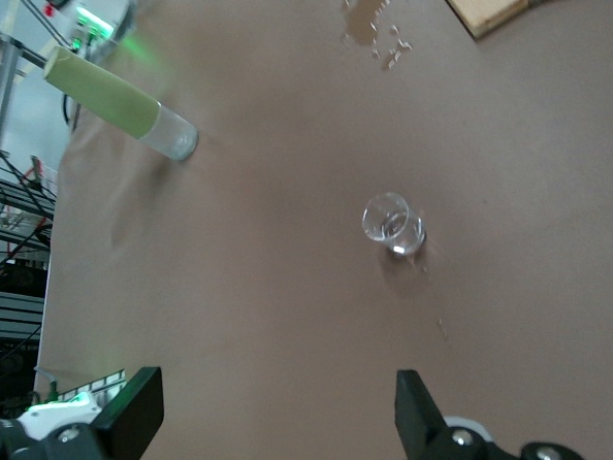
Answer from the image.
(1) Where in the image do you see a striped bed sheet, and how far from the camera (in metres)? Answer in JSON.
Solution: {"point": null, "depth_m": null}
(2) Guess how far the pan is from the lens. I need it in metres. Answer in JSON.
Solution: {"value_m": null}
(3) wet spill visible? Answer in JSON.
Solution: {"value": true}
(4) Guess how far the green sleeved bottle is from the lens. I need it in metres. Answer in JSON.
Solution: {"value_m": 0.597}
